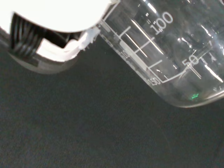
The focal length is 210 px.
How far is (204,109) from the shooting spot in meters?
0.287

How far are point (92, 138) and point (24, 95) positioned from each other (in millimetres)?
85

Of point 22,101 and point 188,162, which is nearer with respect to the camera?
point 22,101

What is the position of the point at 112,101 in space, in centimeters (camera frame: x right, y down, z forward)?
(-0.1, 2.0, 24.9)

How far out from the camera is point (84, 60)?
0.793ft

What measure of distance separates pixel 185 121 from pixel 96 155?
121 millimetres

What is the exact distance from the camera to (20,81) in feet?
0.724

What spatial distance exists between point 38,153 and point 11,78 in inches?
3.21

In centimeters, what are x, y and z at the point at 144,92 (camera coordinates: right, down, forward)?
(3.9, 1.1, 26.2)

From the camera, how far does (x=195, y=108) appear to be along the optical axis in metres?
0.283

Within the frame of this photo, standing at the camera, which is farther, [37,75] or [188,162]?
[188,162]

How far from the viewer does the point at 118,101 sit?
0.251 m

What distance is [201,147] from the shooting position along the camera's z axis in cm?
28.2

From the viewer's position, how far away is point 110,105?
0.814 ft

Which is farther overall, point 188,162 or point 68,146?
point 188,162

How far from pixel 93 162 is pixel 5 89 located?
12.1 cm

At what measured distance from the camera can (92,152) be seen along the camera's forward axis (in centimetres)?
23.9

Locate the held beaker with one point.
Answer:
[168, 52]
